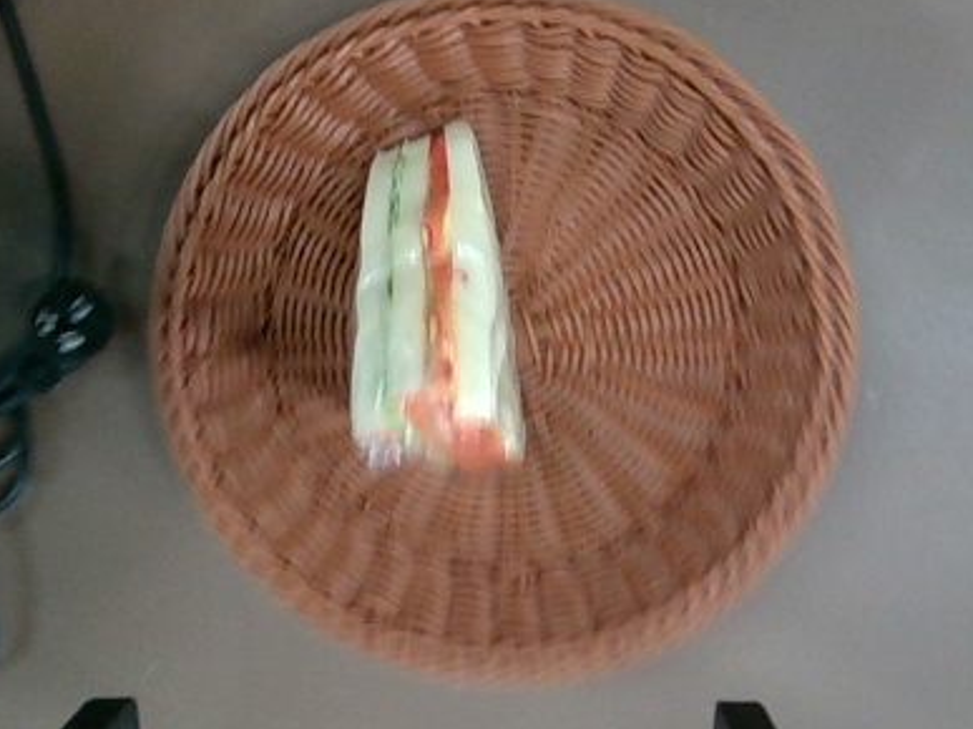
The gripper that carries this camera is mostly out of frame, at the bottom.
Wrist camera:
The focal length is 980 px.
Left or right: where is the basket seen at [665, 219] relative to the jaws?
right

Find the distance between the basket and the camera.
432 millimetres

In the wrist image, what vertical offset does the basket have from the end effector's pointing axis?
87 millimetres up

